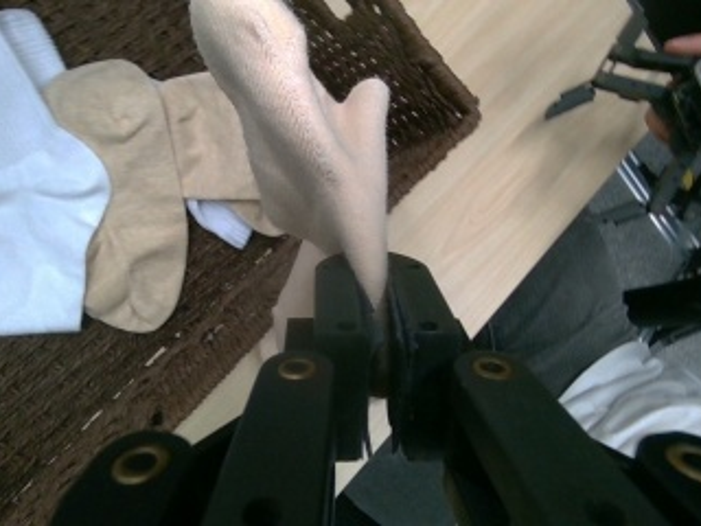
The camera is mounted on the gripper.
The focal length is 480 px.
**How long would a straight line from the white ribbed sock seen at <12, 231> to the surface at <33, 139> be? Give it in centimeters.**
about 5.6 cm

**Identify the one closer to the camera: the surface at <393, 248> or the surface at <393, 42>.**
the surface at <393, 42>

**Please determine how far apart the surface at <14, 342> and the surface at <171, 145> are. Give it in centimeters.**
about 15.3 cm

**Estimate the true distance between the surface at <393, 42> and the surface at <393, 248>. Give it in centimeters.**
about 16.1 cm

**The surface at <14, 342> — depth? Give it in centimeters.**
about 27.3 cm

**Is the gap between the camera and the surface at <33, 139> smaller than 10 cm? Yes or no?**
no

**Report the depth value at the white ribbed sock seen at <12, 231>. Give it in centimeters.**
about 26.8 cm

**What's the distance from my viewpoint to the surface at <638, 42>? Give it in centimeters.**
about 49.2 cm

